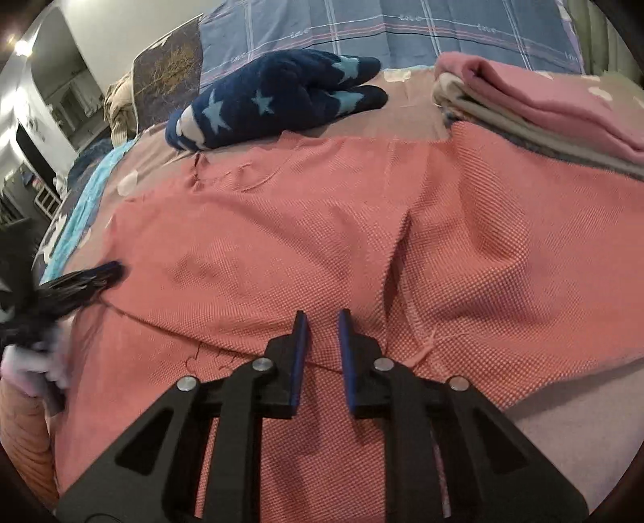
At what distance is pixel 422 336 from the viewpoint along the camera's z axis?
0.093 m

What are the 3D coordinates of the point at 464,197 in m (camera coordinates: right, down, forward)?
(0.079, -0.032, 0.119)

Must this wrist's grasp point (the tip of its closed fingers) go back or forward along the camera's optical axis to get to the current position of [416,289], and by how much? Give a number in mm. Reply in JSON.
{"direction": "back", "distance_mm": 23}

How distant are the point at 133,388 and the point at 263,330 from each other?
11.8cm

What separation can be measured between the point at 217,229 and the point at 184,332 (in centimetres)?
8.2

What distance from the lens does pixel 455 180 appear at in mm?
136

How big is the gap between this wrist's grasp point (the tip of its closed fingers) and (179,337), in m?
0.094

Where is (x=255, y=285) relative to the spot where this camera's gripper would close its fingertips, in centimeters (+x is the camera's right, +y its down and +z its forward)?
(-3.9, -2.0, 0.7)

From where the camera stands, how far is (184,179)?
0.240 m

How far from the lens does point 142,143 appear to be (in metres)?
0.506

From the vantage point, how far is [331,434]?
0.081m

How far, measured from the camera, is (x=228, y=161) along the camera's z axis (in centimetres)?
23.6

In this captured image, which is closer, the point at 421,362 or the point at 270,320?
the point at 421,362

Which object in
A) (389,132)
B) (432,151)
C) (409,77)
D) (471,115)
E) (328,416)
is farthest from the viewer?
(409,77)

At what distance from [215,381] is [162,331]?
9.9 centimetres

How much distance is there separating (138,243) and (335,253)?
0.224 m

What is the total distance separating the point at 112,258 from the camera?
218mm

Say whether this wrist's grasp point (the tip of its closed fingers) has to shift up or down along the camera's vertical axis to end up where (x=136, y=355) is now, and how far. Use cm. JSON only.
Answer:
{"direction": "down", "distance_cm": 3.7}

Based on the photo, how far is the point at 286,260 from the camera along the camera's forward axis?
14.0cm

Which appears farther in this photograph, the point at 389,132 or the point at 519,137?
the point at 389,132

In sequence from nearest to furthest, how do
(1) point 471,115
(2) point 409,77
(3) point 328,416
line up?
(3) point 328,416 < (1) point 471,115 < (2) point 409,77

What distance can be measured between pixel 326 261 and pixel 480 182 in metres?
0.093

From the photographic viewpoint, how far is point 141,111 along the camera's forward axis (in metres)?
0.820

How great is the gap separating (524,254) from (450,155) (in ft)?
0.313

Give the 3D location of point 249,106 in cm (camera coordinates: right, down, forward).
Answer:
(-7.2, -14.7, 20.3)

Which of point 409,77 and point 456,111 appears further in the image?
point 409,77

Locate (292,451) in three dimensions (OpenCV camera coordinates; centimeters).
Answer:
(-1.3, 8.3, 8.0)
